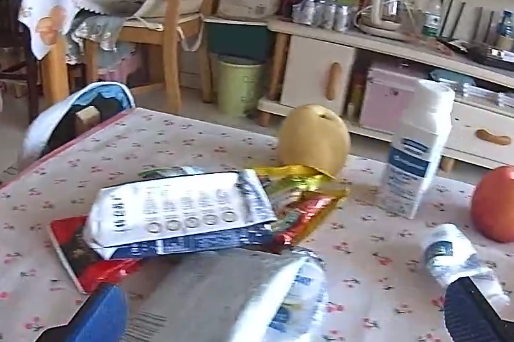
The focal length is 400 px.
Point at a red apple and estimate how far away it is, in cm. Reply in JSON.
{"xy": [504, 199], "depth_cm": 35.2}
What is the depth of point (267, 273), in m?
0.249
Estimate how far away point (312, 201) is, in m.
0.322
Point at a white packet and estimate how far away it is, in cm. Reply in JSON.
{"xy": [195, 332], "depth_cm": 20.6}
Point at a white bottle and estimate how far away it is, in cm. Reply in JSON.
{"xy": [415, 147], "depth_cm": 35.6}
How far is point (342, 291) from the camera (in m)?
0.295
